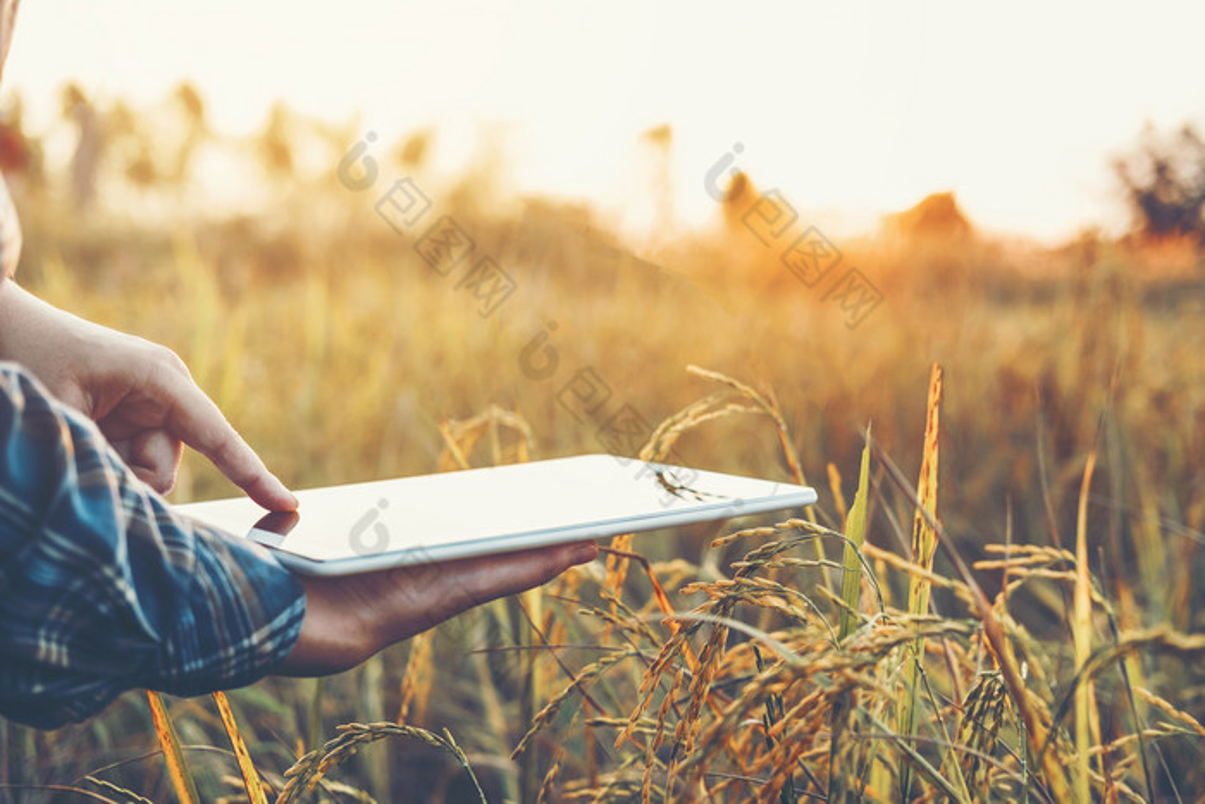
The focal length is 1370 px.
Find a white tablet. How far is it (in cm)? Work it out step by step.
Location: (493, 512)
Opposite edges: (183, 512), (813, 491)
Span in pixels = sqrt((813 - 183)^2 + (512 - 491)^2) = 630 px
Actual span: about 28.7 cm
Distance = focal length * actual span / span in pixels = 1370 * 28.7 / 630 = 62.4 cm
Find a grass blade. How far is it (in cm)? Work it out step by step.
Location: (854, 544)
Opposite edges: (842, 641), (868, 426)
Span in pixels = sqrt((868 - 842)^2 + (641 - 426)^2) = 217 px
Actual span: about 8.9 cm
Distance = focal length * actual span / span in pixels = 1370 * 8.9 / 217 = 56.2 cm
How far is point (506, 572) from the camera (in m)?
0.576
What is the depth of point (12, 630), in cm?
45.6
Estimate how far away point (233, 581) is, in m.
0.503
